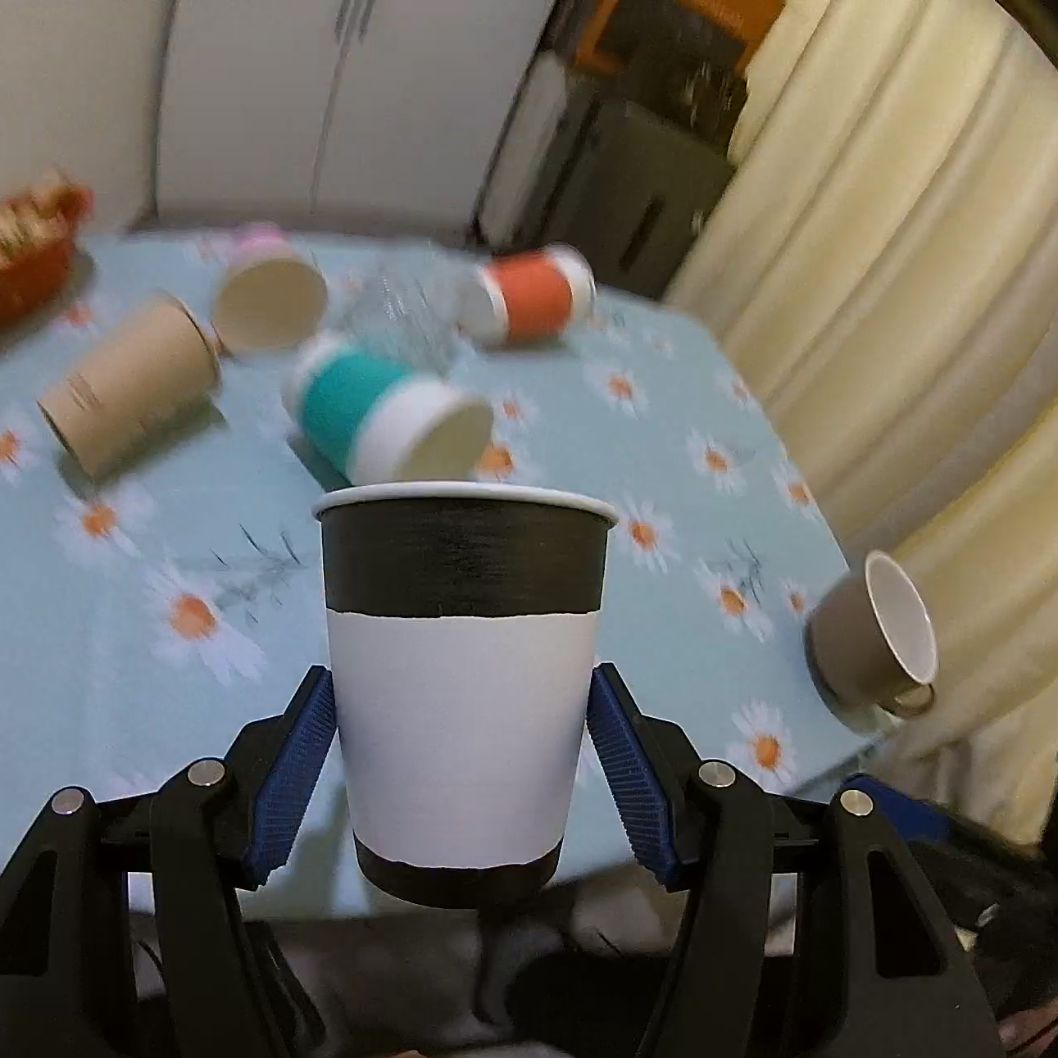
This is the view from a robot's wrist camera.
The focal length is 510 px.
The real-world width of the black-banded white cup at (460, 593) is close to 5.4 centimetres.
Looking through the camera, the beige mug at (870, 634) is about 23.4 centimetres away.
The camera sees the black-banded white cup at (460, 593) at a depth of 9.0 centimetres.
